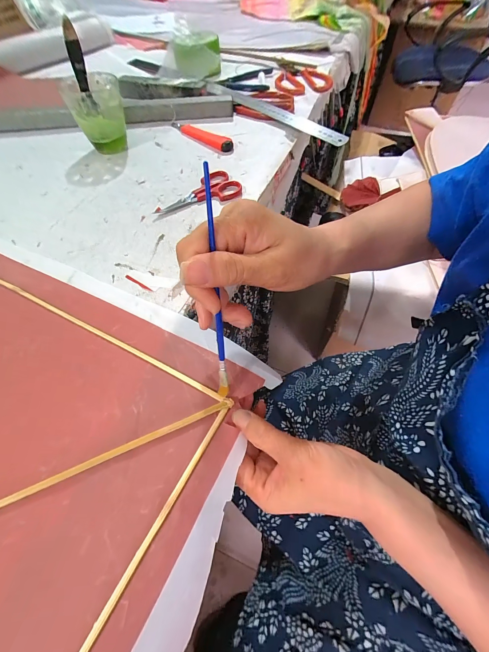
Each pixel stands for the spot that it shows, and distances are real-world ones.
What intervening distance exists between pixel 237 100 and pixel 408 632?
795 mm

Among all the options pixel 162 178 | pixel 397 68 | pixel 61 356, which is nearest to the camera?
pixel 61 356

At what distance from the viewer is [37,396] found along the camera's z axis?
235 millimetres

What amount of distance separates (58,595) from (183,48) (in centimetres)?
86.6

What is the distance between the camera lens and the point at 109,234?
1.137ft

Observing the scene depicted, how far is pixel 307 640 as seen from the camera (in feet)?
1.082

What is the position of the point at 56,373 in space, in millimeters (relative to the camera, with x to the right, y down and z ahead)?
(-169, 43, 245)

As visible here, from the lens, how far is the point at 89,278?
308mm

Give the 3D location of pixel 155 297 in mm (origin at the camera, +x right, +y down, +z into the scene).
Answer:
(-94, -30, 289)

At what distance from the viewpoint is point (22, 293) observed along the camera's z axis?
29.5cm

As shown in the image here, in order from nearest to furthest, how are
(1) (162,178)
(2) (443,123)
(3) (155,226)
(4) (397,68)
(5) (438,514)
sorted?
(5) (438,514)
(3) (155,226)
(1) (162,178)
(2) (443,123)
(4) (397,68)

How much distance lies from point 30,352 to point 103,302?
0.259ft

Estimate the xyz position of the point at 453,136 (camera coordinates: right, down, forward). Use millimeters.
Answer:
(592, -537, 774)

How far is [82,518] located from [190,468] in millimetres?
80

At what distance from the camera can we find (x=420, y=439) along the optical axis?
26.5cm

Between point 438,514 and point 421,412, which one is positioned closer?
point 438,514

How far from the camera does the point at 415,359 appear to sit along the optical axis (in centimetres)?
28.8

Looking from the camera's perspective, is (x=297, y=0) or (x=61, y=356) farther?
(x=297, y=0)

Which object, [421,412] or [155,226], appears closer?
[421,412]

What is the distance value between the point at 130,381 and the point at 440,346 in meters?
0.280

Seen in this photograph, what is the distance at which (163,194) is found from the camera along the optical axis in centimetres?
38.6

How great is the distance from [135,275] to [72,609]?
10.67 inches

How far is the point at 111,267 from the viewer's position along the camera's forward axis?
31.6 cm
